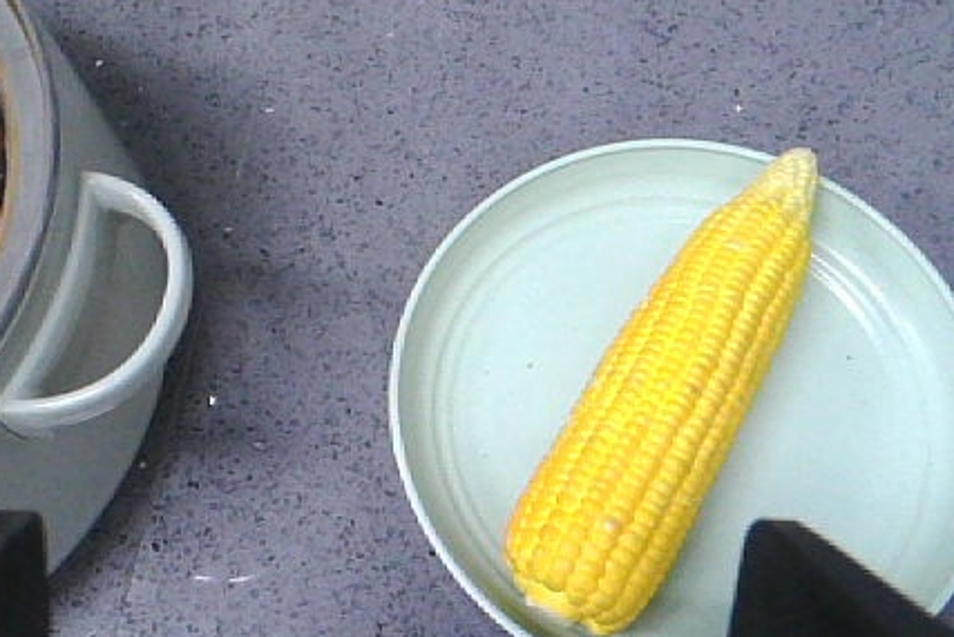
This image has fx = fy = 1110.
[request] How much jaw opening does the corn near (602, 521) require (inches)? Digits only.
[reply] 1.8
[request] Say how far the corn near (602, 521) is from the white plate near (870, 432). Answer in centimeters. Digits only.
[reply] 11.5
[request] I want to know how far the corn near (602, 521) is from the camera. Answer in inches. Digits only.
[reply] 13.1
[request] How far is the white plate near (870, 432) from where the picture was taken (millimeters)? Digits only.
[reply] 384
